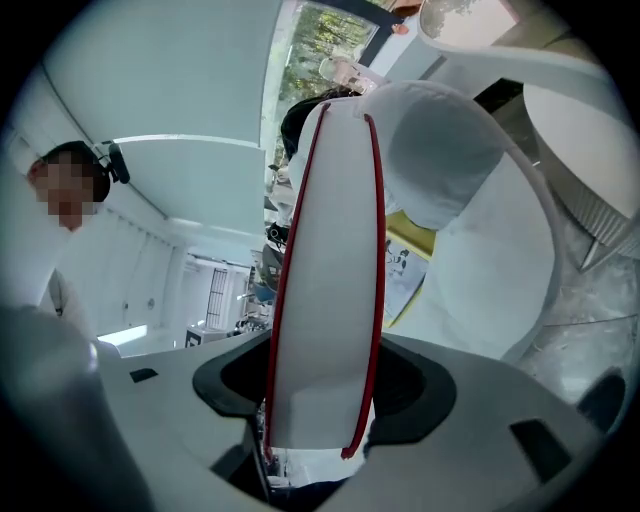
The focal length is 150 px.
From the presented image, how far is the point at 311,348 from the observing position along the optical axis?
3.08 inches

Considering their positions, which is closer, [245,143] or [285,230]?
[245,143]

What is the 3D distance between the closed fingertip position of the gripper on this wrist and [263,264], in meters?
1.69

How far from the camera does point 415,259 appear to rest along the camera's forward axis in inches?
13.56

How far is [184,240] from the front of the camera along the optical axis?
2373 millimetres

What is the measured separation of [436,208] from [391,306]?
297 millimetres

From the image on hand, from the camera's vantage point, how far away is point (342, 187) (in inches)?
3.88

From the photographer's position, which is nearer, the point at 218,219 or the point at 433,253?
the point at 433,253

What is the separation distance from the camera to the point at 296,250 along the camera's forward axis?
0.296 ft

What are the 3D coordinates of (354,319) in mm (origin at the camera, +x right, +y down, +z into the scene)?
(20, 34, 80)

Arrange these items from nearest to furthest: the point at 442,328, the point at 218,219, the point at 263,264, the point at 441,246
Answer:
1. the point at 442,328
2. the point at 441,246
3. the point at 263,264
4. the point at 218,219

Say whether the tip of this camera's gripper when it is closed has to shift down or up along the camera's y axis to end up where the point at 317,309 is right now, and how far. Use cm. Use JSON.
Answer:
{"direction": "up", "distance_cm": 2.5}

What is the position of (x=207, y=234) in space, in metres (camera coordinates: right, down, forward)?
(-1.835, -0.397, 2.138)

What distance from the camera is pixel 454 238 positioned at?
24.9 centimetres

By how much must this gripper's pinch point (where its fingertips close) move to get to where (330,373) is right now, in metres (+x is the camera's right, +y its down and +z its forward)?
(0.013, 0.013, -0.031)

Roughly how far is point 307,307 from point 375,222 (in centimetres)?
6.8

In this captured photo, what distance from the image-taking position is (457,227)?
232 millimetres

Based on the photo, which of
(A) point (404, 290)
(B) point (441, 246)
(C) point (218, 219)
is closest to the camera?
(B) point (441, 246)

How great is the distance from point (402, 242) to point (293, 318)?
1.285ft

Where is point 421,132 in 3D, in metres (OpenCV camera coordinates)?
(0.157, -0.194, 0.166)

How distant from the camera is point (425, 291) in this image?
31.3cm

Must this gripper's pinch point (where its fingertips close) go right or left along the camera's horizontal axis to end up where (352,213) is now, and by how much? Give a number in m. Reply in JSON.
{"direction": "right", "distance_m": 0.029}

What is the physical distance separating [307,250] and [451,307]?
0.32 metres

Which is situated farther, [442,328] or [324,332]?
[442,328]

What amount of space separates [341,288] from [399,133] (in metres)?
0.28

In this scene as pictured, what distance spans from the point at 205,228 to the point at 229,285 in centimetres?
297.5

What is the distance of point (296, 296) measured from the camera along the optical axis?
3.30 inches
